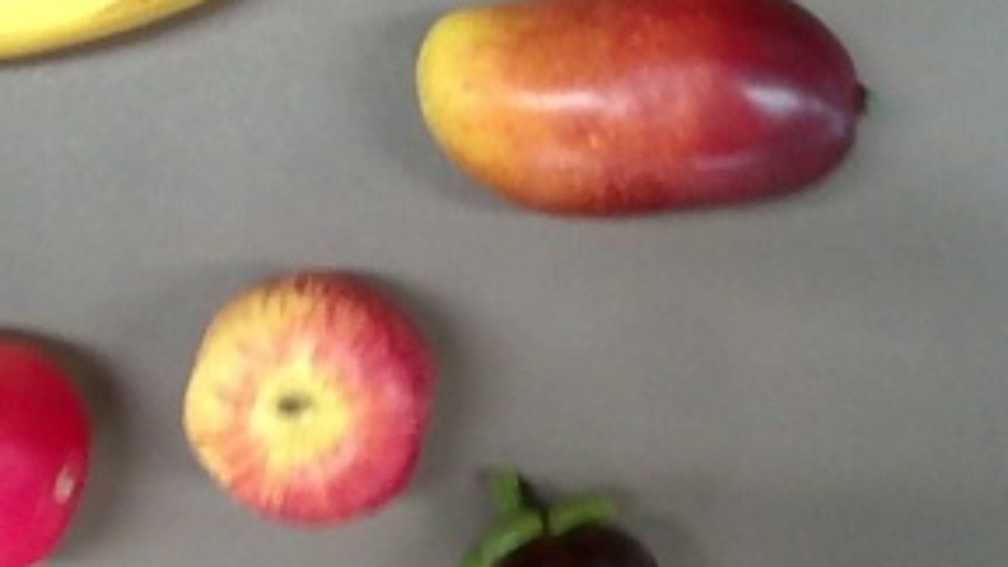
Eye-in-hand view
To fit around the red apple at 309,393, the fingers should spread 7 cm.
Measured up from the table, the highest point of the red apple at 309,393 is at 6 cm.
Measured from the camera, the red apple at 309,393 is 37 cm away.
